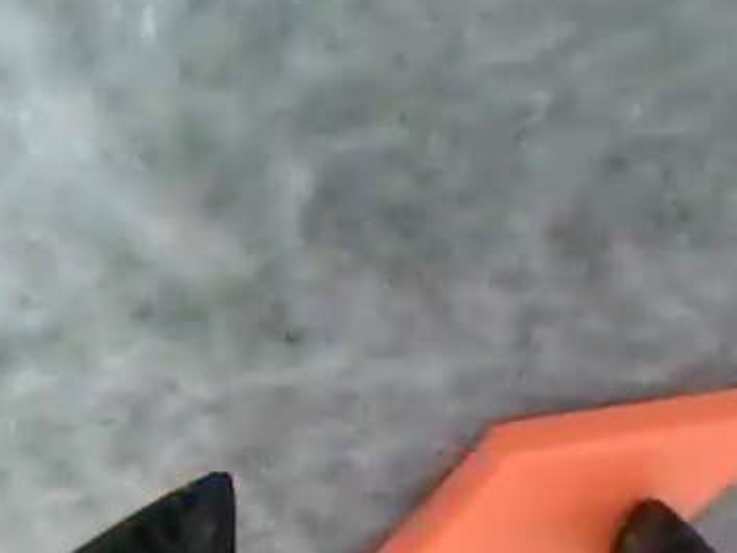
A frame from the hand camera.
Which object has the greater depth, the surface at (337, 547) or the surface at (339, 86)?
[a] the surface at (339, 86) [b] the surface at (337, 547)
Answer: b
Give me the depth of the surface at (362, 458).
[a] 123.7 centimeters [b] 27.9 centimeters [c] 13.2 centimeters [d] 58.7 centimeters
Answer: c
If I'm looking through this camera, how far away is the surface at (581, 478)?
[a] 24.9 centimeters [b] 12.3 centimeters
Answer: b
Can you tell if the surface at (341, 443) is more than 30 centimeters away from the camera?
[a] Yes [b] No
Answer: b
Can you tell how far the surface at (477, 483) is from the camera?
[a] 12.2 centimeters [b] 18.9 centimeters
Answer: a
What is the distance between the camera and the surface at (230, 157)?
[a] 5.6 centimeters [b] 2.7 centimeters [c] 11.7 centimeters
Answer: c
